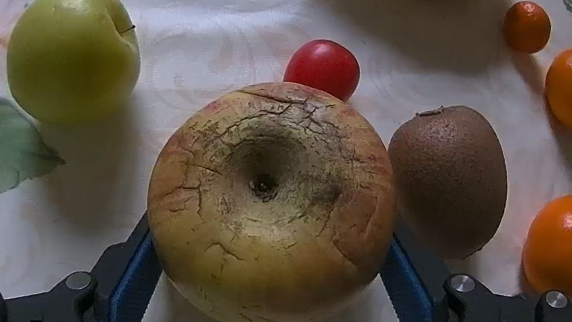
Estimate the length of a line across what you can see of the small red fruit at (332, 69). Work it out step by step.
Actual size: about 2.9 cm
Endpoints: (292, 55), (359, 78)
Size in the image = sqrt((359 - 292)^2 + (78 - 55)^2) = 71 px
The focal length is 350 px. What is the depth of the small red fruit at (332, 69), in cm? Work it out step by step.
Distance = focal length * actual size / size in the image = 350 * 2.9 / 71 = 14.3 cm
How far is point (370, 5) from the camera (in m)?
0.188
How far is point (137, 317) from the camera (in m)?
0.077
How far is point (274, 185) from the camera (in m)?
0.084
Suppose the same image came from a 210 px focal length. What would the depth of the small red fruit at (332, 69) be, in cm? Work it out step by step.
Distance = focal length * actual size / size in the image = 210 * 2.9 / 71 = 8.6 cm
